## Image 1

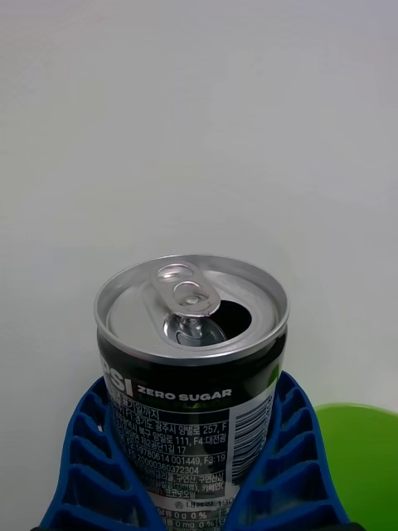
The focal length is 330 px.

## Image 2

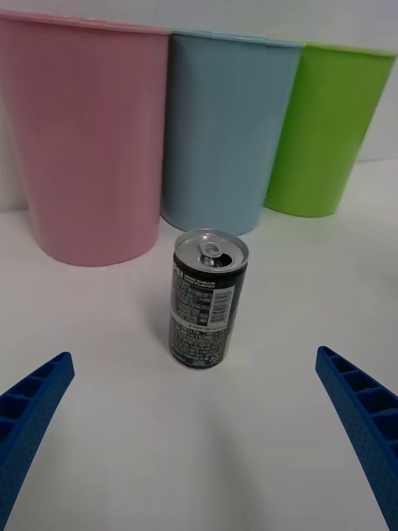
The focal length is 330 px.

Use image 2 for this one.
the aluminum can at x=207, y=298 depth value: 8.7 in.
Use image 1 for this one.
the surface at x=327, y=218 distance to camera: 11.2 in.
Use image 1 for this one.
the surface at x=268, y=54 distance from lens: 8.7 in.
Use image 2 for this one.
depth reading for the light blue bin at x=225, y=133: 14.1 in.
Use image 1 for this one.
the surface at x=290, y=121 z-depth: 9.5 in.
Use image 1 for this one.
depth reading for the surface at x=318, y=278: 11.8 in.
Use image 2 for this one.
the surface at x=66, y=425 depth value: 8.7 in.
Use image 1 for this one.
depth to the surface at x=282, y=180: 9.8 in.
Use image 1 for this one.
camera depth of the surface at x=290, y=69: 9.1 in.
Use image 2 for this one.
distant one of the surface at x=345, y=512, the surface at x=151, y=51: The surface at x=151, y=51.
